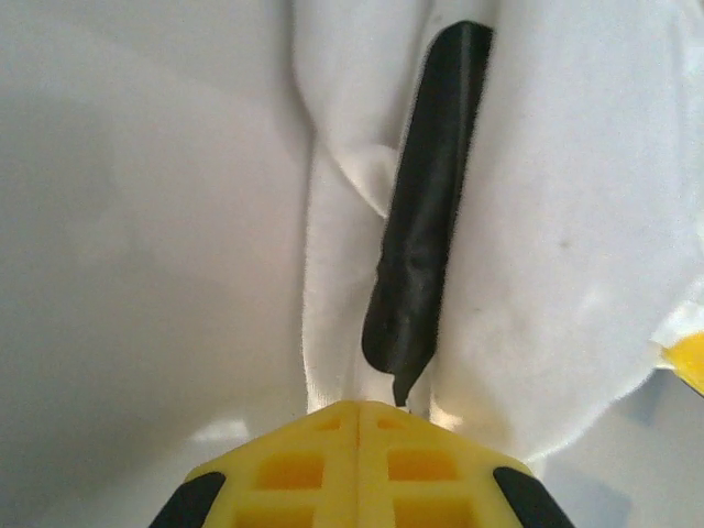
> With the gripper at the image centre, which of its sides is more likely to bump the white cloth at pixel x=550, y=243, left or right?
right
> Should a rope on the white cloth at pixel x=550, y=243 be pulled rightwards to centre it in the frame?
no
